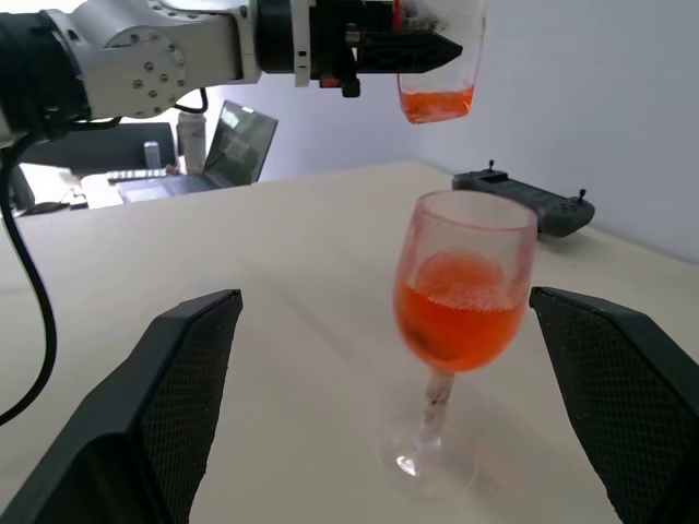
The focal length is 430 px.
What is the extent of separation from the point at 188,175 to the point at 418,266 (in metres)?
0.990

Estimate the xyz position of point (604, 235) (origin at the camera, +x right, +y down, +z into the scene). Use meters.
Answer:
(0.394, -0.043, 0.638)

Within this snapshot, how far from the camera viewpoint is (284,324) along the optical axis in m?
0.405

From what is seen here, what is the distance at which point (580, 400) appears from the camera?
0.083m

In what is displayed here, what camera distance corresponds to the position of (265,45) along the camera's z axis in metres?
0.282

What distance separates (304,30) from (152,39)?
9.2 cm

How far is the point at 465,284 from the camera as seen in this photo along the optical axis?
7.62 inches

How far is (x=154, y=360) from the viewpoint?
0.217 feet

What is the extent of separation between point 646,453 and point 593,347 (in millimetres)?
19

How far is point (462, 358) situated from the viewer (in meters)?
0.210

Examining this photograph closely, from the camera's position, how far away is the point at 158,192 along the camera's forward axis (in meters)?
0.967

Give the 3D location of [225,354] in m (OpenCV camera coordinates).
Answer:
(-0.025, 0.019, 0.092)

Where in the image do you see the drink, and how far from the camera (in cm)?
[434, 106], 32.3 cm

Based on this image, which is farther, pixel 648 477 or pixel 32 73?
pixel 32 73

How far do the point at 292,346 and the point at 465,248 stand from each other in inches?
8.94

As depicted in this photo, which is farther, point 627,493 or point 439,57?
point 439,57

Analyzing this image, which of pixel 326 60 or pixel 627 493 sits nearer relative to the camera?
pixel 627 493

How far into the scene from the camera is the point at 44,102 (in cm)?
23.7
